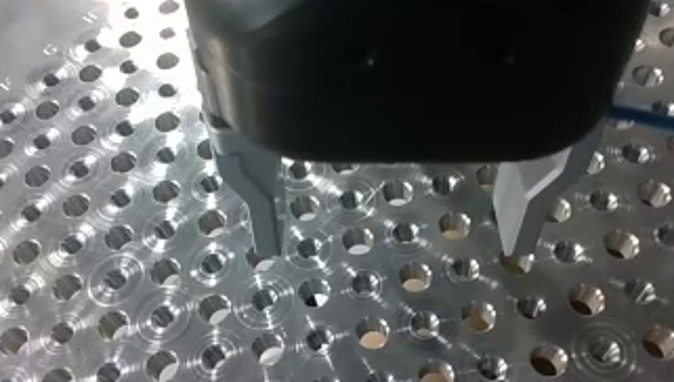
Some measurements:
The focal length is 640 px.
Q1. What distance separates the point at (x=656, y=282) from the camera? Give it in centimeters. Number only.
A1. 16.8

Q2. How far from the camera would you say the point at (x=370, y=343) is? Give it in centimeters. Number only.
A2. 16.9

Q3. Looking at this photo, what's the depth of the point at (x=649, y=156)? Give it in centimeters. Number only.
A3. 19.0

Q4. what's the real distance the point at (x=448, y=278) to the point at (x=370, y=343)
Give it in centimeters. Number only.
A4. 2.8

Q5. So how far is the point at (x=660, y=154) from the point at (x=649, y=156)? Give it in centimeters. Number only.
A5. 0.3

Q6. Depth estimate for the point at (x=660, y=154), please. Give it in centimeters. Number only.
A6. 19.0

Q7. How far from the camera would you say the point at (x=328, y=267) is? Give it in centimeters. Number only.
A7. 18.2

Q8. How far off is the point at (x=328, y=267) from the point at (x=496, y=296)? Give it in centimeters. Number only.
A8. 4.7

